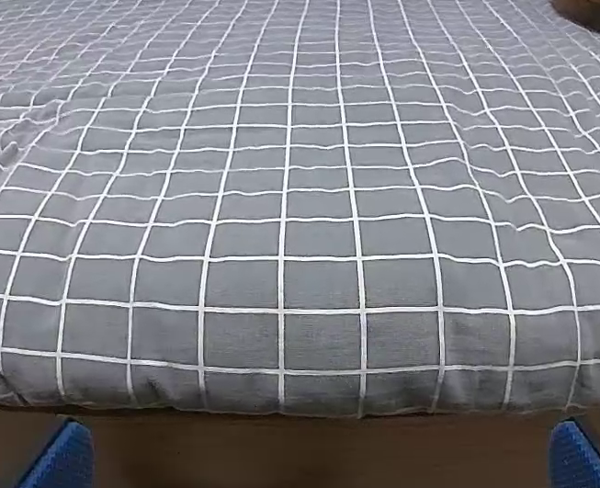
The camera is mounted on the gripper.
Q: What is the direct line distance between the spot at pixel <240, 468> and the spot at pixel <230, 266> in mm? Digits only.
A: 188
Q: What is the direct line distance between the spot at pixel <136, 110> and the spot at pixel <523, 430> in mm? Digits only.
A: 467
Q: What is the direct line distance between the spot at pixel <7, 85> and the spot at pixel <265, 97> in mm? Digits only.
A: 354
